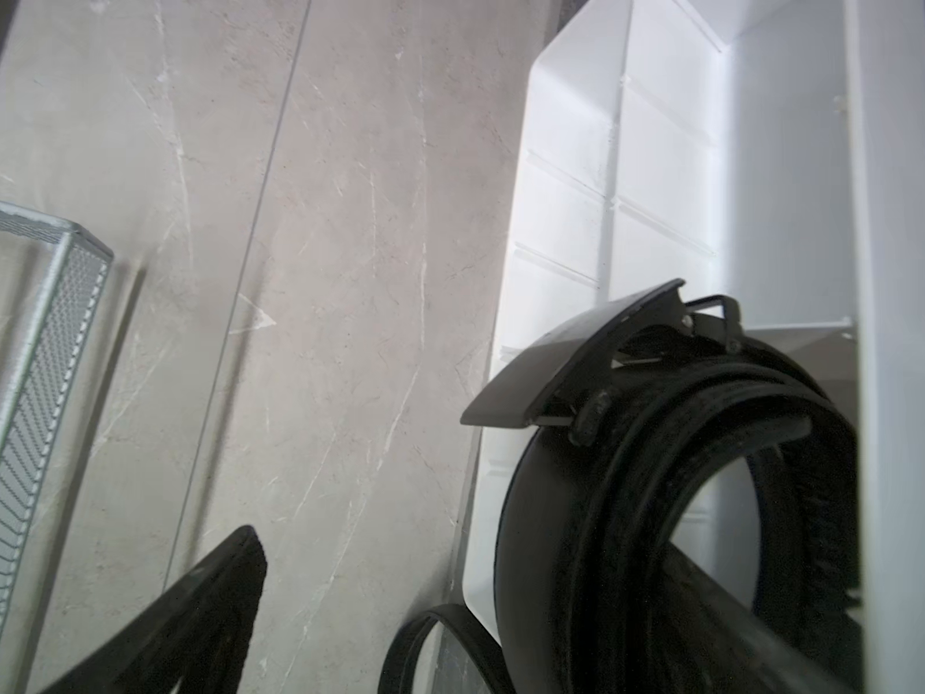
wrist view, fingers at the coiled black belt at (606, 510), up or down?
up

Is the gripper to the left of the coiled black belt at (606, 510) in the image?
yep

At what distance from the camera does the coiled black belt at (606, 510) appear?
80 mm

